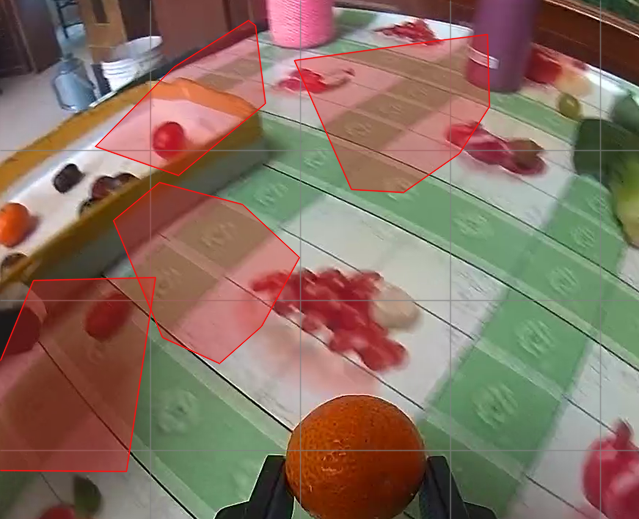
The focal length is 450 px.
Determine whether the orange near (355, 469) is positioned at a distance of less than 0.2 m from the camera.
Yes

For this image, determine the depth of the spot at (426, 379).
0.209 m

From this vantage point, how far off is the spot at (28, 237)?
0.310 m

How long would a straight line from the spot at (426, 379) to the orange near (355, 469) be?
0.126 m

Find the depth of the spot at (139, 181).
0.255 m

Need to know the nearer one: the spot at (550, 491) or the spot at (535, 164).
The spot at (550, 491)

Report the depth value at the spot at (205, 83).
0.457 m

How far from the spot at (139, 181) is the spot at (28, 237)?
0.138 m

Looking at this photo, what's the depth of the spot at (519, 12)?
0.354 m

